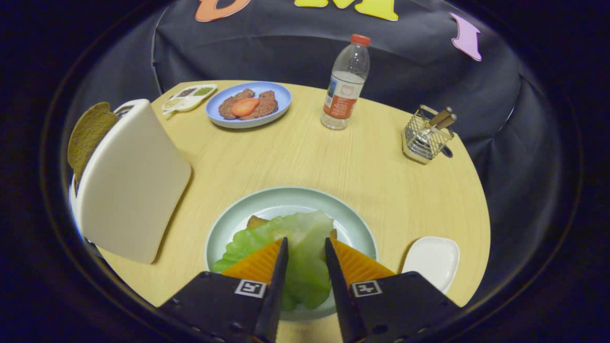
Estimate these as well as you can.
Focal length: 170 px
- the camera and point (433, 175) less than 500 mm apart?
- Yes.
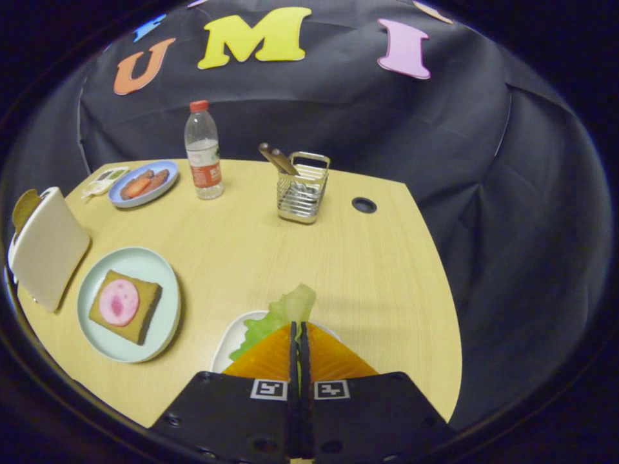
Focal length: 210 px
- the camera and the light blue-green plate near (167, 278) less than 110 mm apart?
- No.
